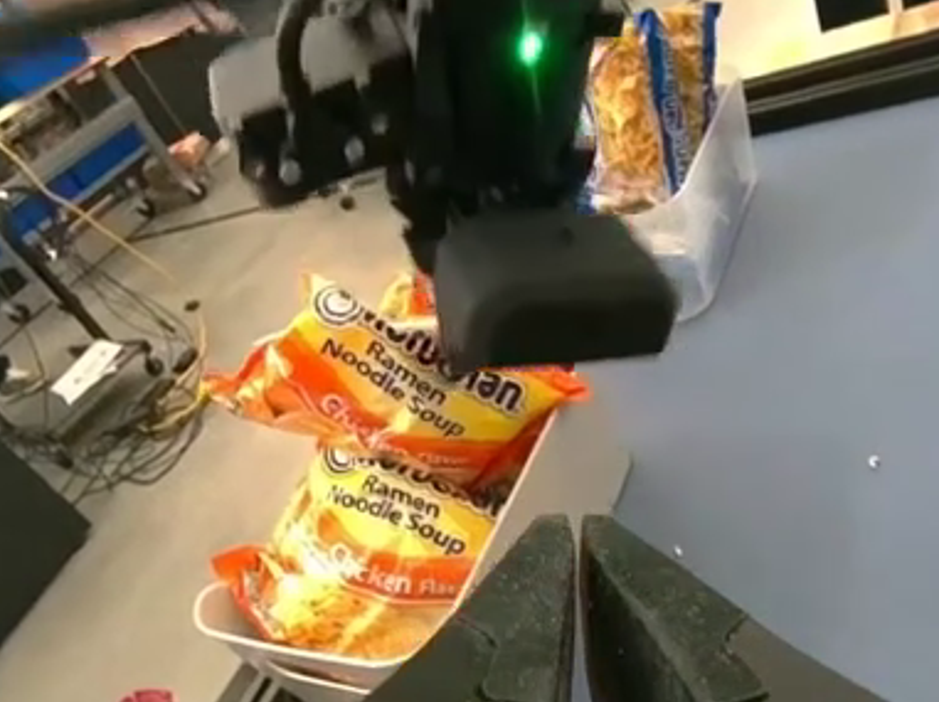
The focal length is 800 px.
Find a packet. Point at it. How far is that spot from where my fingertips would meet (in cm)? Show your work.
Where the fingertips would meet: at (576, 549), depth ≈ 11.0 cm
Packet: at (343, 380), depth ≈ 33.2 cm
Ahead = object depth − fingertip depth = 33.2 − 11.0 = 22.2 cm
Right of the fingertips ≈ -7.6 cm
Down from the fingertips ≈ -3.1 cm
Distance = √(ahead² + right² + down²) = √(22.2² + (-7.6)² + (-3.1)²) = 23.7 cm
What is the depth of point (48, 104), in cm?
410.3
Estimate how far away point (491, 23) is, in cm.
21.3
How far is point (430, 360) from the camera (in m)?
0.329
